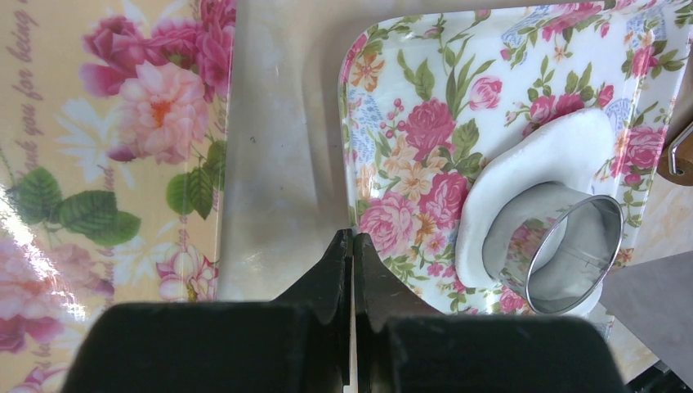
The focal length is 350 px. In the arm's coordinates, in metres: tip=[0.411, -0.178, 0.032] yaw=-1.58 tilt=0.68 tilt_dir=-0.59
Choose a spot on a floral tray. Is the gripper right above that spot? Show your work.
Floral tray: at (458, 78)
Going straight down, the gripper lands at: (342, 232)
Gap right in the picture ~ 0.055 m
Gap up in the picture ~ 0.066 m
Picture right, in the arm's axes = (cos(yaw), sin(yaw)) = (cos(-1.58), sin(-1.58)) = (-0.009, -1.000)
Picture up, in the arm's axes = (-sin(yaw), cos(yaw)) = (1.000, -0.009)
Move = gap right * picture right + gap up * picture up = 0.055 * (-0.009, -1.000) + 0.066 * (1.000, -0.009) = (0.066, -0.056) m
Goal = tip + move = (0.411, -0.178) + (0.066, -0.056) = (0.477, -0.234) m
Distance to move = sqrt(0.066**2 + (-0.056)**2) = 0.087 m
Lined up (within 0.02 m)? 0.087 >= 0.02, so no
